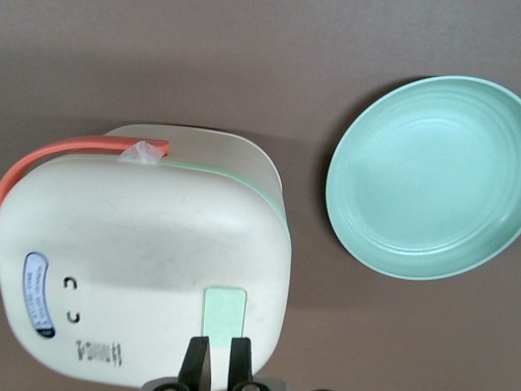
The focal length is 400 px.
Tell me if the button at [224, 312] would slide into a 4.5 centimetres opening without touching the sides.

yes

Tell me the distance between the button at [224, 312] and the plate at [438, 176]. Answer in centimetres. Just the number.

26

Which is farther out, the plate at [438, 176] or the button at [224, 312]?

plate

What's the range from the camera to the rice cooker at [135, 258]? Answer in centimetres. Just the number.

23

